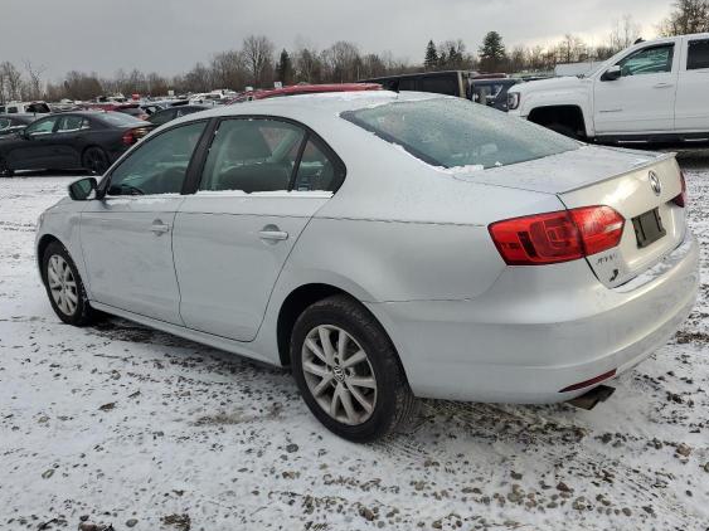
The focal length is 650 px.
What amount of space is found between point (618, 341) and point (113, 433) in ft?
7.95

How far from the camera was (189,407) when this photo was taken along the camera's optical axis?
11.5ft

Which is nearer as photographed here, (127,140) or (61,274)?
(61,274)

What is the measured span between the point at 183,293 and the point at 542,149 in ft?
6.93

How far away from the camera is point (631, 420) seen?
10.1 feet

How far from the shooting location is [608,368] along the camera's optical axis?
2492mm

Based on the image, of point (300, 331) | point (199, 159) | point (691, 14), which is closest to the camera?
point (300, 331)

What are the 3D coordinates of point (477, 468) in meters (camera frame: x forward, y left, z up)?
(2.82, -0.54, -0.88)

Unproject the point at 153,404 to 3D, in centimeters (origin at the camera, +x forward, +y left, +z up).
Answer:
(356, 111, -76)

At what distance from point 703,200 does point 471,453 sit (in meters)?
6.26

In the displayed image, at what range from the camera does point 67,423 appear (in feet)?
11.2

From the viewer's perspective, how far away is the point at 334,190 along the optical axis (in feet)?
9.68

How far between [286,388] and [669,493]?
1.99 metres

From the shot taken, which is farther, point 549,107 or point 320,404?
point 549,107

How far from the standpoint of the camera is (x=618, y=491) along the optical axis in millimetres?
2600

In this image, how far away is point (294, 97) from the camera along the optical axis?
3.63 meters

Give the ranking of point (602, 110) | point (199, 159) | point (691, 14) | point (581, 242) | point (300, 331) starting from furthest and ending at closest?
point (691, 14)
point (602, 110)
point (199, 159)
point (300, 331)
point (581, 242)

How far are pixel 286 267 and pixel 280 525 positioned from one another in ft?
3.71

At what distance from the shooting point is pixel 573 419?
314cm

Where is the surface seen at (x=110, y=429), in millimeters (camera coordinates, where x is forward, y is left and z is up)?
(3310, 1246, -838)

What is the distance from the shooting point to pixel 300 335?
10.1 feet

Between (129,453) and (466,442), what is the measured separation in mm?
1596

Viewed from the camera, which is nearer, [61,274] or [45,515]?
[45,515]
